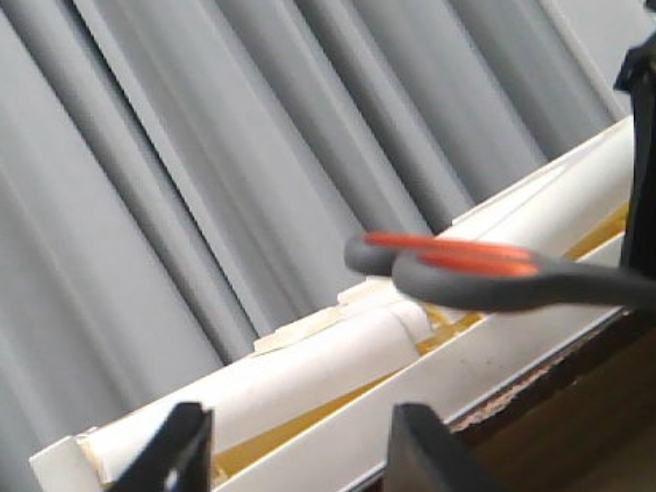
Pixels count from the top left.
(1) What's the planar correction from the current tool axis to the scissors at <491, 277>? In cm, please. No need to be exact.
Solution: Move 6 cm to the right and 2 cm down.
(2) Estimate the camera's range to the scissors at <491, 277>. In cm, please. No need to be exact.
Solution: It's roughly 23 cm from the lens.
